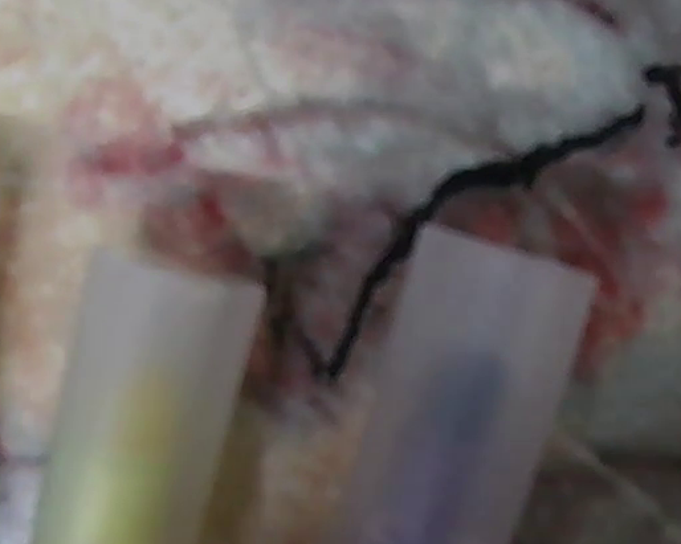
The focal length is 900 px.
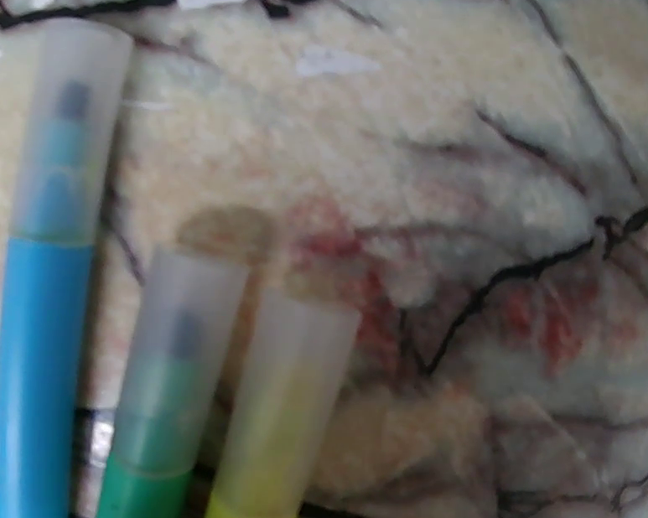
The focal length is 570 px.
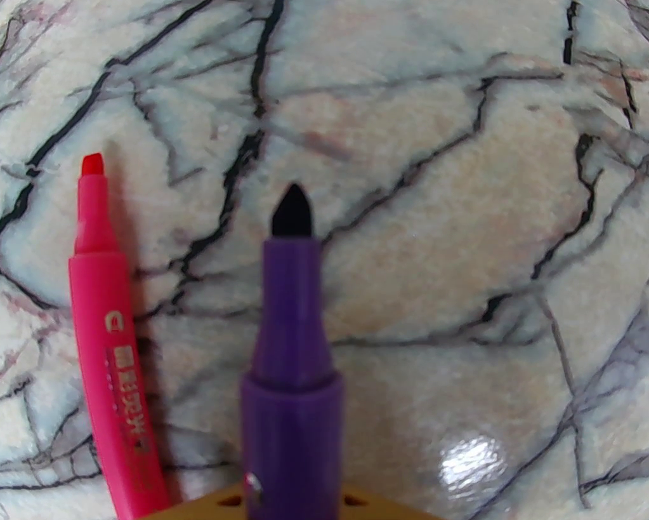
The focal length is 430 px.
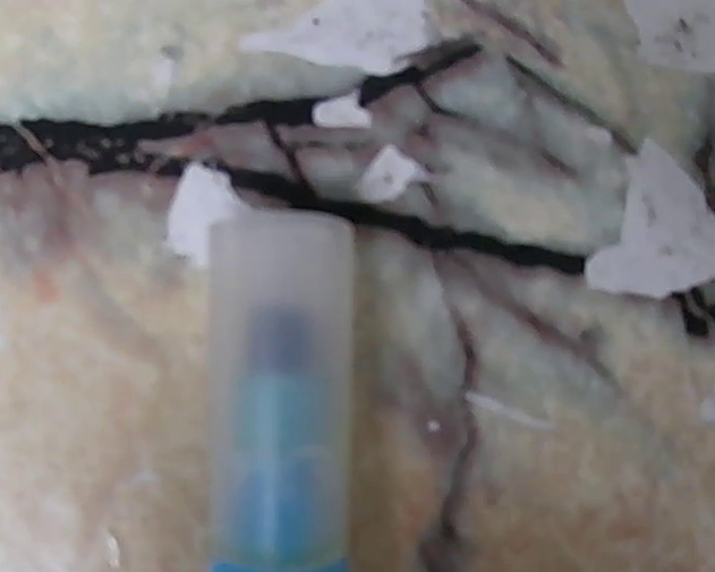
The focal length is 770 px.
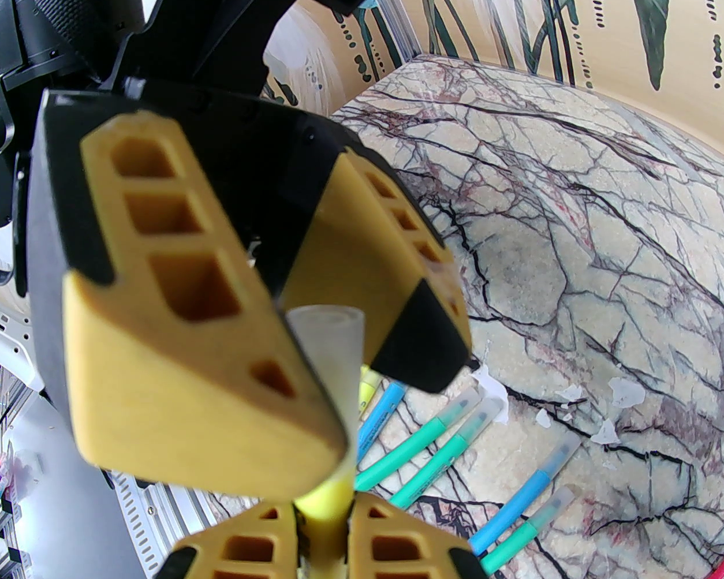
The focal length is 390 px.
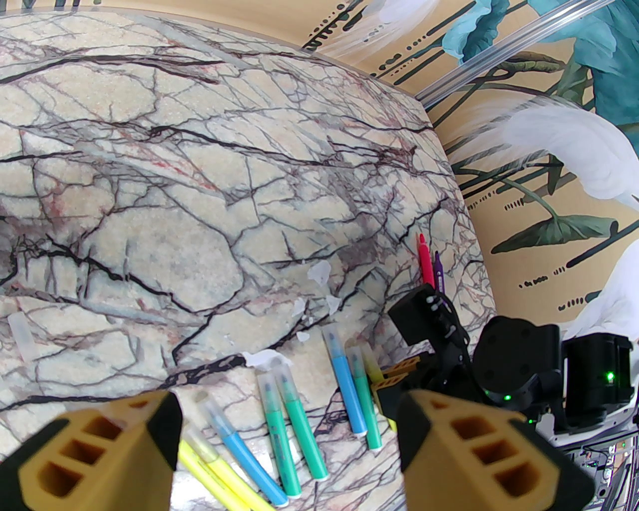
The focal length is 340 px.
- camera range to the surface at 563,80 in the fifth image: 48.7 cm
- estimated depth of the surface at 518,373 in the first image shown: 7.0 cm
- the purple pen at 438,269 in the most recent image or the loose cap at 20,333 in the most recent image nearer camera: The loose cap
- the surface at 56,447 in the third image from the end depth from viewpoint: 8.3 cm
